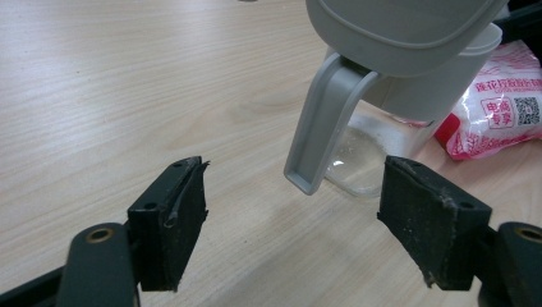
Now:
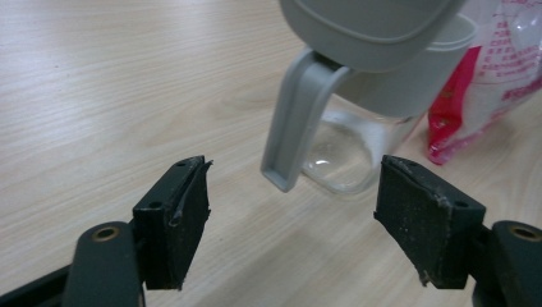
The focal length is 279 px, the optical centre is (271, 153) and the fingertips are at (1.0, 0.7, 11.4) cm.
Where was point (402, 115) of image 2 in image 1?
[425, 119]
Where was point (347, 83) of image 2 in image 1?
[373, 88]
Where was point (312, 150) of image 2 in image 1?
[335, 153]
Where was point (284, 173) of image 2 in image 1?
[308, 176]
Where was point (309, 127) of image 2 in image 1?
[338, 130]
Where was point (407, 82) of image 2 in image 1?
[434, 86]
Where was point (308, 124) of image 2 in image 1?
[337, 128]
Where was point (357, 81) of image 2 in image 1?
[382, 85]
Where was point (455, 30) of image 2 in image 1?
[484, 36]
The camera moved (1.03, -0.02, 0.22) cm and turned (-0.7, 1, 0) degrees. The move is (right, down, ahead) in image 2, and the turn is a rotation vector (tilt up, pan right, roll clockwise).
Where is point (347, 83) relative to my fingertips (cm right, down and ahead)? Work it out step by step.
In image 1: (373, 88)
Lens distortion: small
Corrected for the turn = (373, 88) rotated by (0.7, -1, 0) degrees = (368, 85)
Disparity in x = 368 - 347 = 21 px
Pixels from centre = 368 - 271 = 97 px
Depth = (focal length · move right - pixels from centre · move ahead) / disparity = (279 · 1.03 - 97 · 0.22) / 21 = (287.37 - 21.34) / 21 = 266.03 / 21 = 12.7 cm
Right of the camera = (x - centre x) · depth / focal length = (347 - 271) · 12.7 / 279 = 3.5 cm
Down from the camera = (y - centre y) · depth / focal length = (83 - 153) · 12.7 / 279 = -3.2 cm
Offset = (right, down, depth) - fingertips = (3.5, -3.2, 12.7) - (1.0, 0.7, 11.4) = (2.5, -3.9, 1.3) cm
Is that point where the fingertips would close? no
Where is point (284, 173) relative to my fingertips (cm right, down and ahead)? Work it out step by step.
In image 1: (308, 176)
Lens distortion: small
Corrected for the turn = (308, 176) rotated by (0.7, -1, 0) degrees = (303, 173)
Disparity in x = 303 - 284 = 19 px
Pixels from centre = 303 - 271 = 32 px
Depth = (focal length · move right - pixels from centre · move ahead) / disparity = (279 · 1.03 - 32 · 0.22) / 19 = (287.37 - 7.04) / 19 = 280.33 / 19 = 14.8 cm
Right of the camera = (x - centre x) · depth / focal length = (284 - 271) · 14.8 / 279 = 0.7 cm
Down from the camera = (y - centre y) · depth / focal length = (173 - 153) · 14.8 / 279 = 1.1 cm
Offset = (right, down, depth) - fingertips = (0.7, 1.1, 14.8) - (1.0, 0.7, 11.4) = (-0.3, 0.4, 3.4) cm
Is that point where the fingertips would close? no
